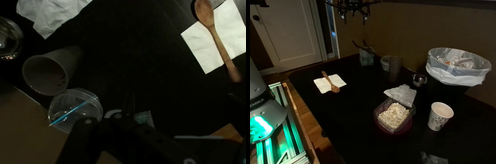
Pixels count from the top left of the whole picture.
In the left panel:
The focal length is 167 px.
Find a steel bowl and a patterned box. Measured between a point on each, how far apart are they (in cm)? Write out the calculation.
Steel bowl: at (10, 38), depth ≈ 48.3 cm
Patterned box: at (143, 118), depth ≈ 63.0 cm
Difference across the image ≈ 46.2 cm
Depth difference = 63.0 - 48.3 = 14.7 cm
Straight-line distance = √(difference across the image² + depth difference²) = √(46.2² + 14.7²) = 48.5 cm
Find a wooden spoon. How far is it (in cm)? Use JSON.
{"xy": [219, 44], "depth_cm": 52.0}
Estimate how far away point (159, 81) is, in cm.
57.7
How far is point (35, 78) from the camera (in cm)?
39.8
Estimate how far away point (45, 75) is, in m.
0.428
